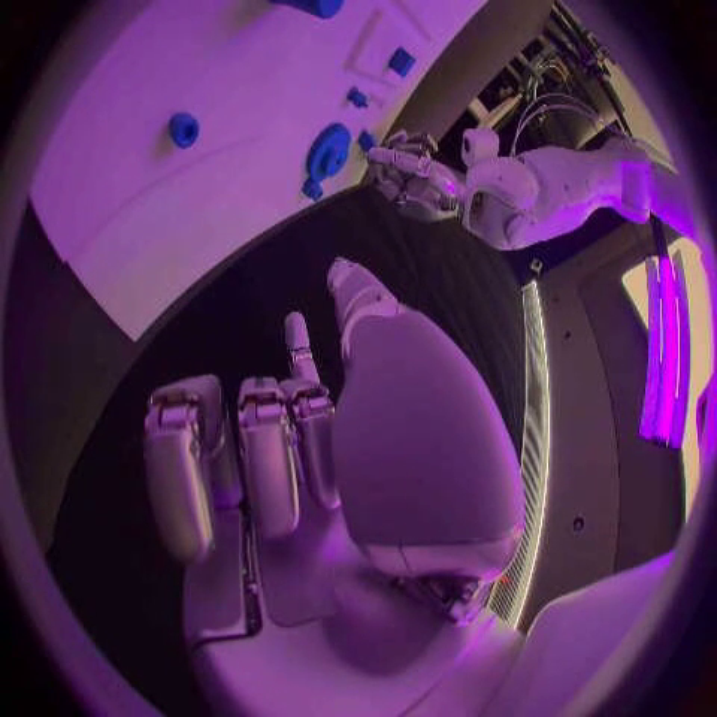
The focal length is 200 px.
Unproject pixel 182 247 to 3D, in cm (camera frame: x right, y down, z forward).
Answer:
(-13.9, -7.3, 11.9)

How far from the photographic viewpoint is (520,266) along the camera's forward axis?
2053mm

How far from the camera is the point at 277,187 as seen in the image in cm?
17.2

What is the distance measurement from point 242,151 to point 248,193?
0.043 m

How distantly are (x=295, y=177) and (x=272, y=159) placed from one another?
0.163 feet

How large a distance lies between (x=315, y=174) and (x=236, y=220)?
0.320ft

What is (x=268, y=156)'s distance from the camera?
12.9 cm

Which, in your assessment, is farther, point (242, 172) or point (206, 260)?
point (206, 260)

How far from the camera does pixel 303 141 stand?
0.481 feet

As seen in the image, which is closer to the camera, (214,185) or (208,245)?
(214,185)

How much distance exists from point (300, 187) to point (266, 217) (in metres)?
0.052

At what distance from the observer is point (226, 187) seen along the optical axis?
0.388ft

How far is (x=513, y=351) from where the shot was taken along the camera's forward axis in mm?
1448

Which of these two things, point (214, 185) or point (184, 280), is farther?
point (184, 280)

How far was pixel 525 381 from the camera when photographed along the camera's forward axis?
1.491 m

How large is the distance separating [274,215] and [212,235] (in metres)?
0.087

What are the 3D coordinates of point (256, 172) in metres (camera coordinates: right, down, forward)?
(-0.085, -0.129, 0.133)

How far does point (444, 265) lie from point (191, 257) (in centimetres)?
127.6

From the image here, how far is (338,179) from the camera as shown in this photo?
263 millimetres

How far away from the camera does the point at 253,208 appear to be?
6.55 inches

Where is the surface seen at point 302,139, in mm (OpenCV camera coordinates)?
(-49, -167, 144)
